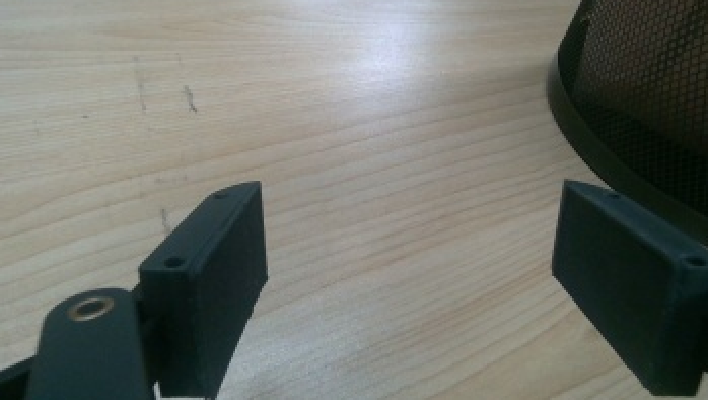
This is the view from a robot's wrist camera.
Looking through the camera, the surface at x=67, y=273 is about 157 millimetres away.
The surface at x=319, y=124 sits 222 millimetres from the camera.
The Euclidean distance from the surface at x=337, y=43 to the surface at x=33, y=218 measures 183 millimetres.
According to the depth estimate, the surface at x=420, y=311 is 169 millimetres from the camera.
